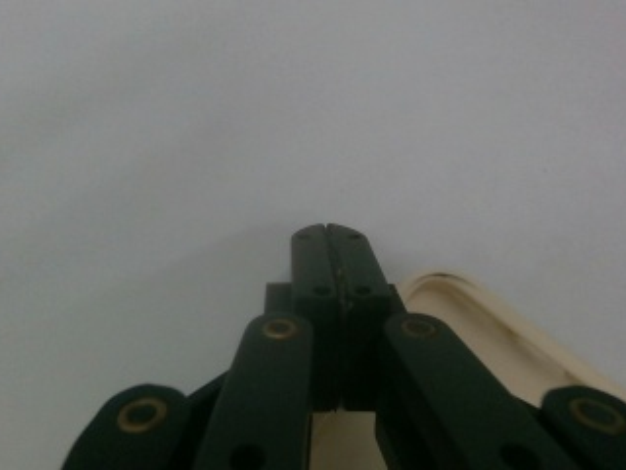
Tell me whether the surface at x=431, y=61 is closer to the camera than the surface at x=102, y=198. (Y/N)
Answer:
N
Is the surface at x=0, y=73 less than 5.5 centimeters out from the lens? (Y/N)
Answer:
N
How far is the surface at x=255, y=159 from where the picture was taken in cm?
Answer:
12.3 centimeters
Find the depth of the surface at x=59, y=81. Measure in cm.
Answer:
12.4 centimeters
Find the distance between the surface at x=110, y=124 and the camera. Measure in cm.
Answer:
12.1 centimeters
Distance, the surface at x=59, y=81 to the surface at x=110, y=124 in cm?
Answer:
2.2 centimeters
